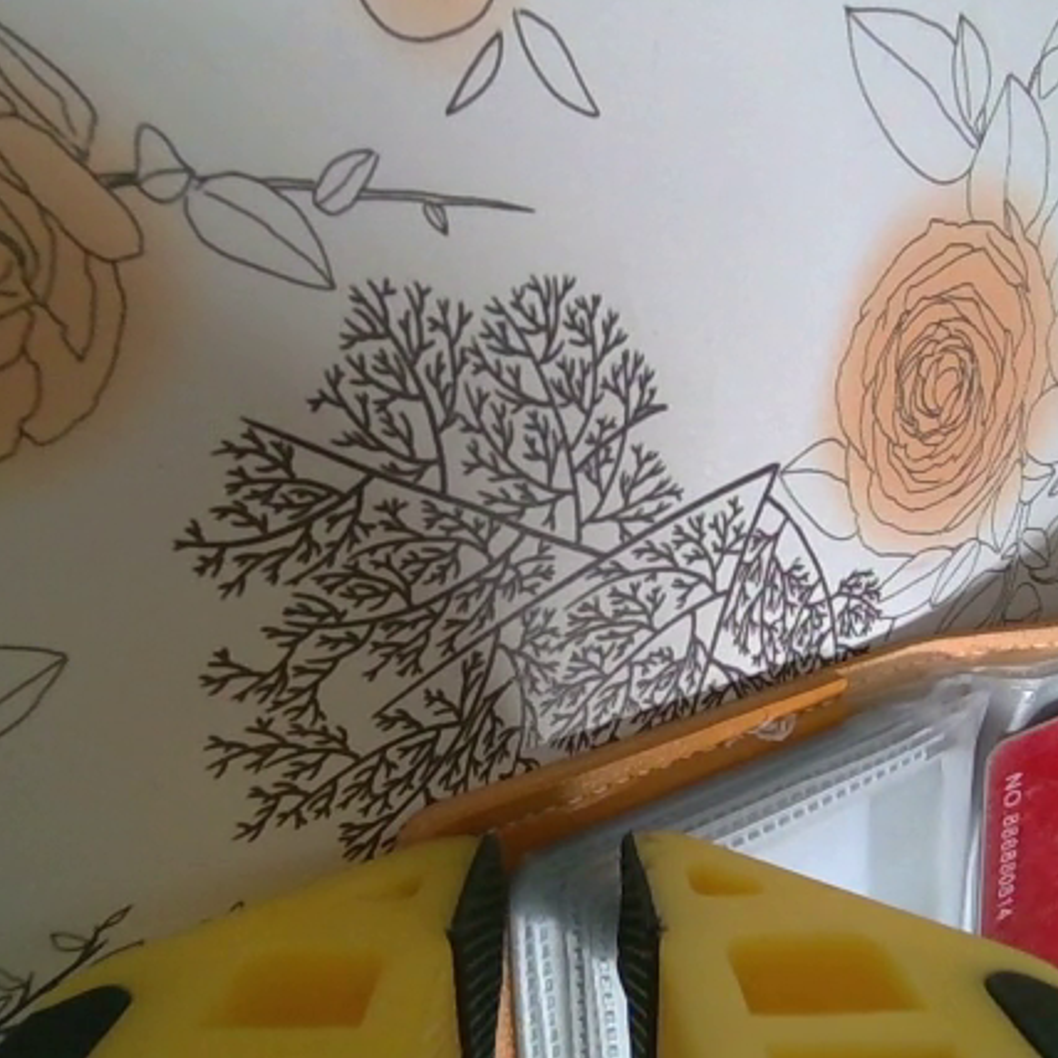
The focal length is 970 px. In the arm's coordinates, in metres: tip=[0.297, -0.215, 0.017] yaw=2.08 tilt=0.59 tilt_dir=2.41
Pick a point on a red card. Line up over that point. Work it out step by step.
Red card: at (1051, 771)
Where the gripper would land: (550, 876)
Error right in the picture ≈ 0.074 m
Error up in the picture ≈ -0.008 m, ignoring height (the point only appears above the landing spot because of the viewpoint)
Picture right, in the arm's axes = (cos(yaw), sin(yaw)) = (cos(2.08), sin(2.08)) = (-0.487, 0.873)
Picture up, in the arm's axes = (-sin(yaw), cos(yaw)) = (-0.873, -0.487)
Move = error right * picture right + error up * picture up = 0.074 * (-0.487, 0.873) + (-0.008) * (-0.873, -0.487) = (-0.029, 0.068) m
Goal = tip + move = (0.297, -0.215) + (-0.029, 0.068) = (0.268, -0.147) m
Distance to move = sqrt((-0.029)^2 + 0.068^2) = 0.074 m
Already lined up (within 0.02 m)? 0.074 >= 0.02, so no
